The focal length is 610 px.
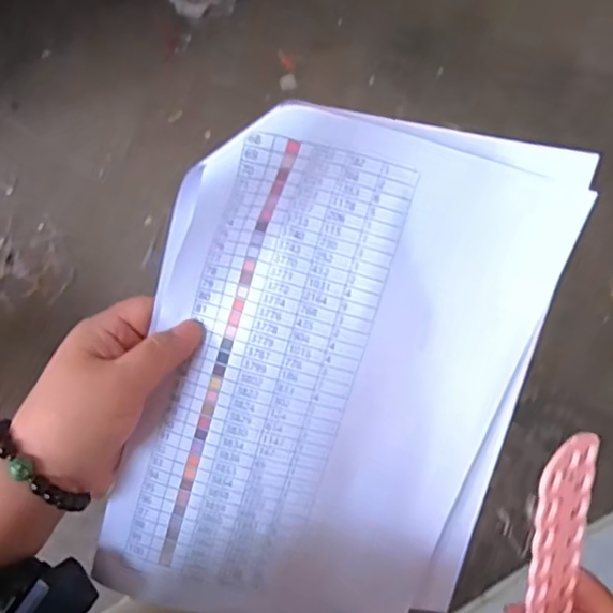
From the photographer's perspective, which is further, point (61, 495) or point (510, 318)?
point (510, 318)

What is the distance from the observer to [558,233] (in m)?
0.350

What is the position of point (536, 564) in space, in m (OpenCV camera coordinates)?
(0.111, 0.126, 0.302)

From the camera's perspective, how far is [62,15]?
77.24 inches

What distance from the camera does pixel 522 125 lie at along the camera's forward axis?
1.876 metres

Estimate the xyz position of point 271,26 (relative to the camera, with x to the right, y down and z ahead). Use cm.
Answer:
(-11.4, -86.9, 196.0)

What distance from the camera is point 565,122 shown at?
1853mm

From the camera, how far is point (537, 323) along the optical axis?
1.184 ft

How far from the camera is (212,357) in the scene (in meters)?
0.344

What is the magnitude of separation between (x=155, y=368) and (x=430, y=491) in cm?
18.9

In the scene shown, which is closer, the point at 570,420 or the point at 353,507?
the point at 353,507

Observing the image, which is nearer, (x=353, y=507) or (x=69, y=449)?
(x=69, y=449)

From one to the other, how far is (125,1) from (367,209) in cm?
203.8

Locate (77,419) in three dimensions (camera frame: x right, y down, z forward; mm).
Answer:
(-117, 58, 299)

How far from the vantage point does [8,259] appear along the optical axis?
5.067 feet

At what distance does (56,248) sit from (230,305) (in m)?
1.386

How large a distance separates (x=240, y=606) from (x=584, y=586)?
0.196m

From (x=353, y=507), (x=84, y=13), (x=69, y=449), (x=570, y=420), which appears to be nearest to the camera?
(x=69, y=449)

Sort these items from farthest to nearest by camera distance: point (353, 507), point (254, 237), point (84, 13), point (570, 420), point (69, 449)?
point (84, 13), point (570, 420), point (353, 507), point (254, 237), point (69, 449)

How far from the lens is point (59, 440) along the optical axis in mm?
298

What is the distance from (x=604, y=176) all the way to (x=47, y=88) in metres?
1.631

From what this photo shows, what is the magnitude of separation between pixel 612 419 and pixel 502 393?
124.9cm

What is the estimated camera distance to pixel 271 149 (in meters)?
0.310
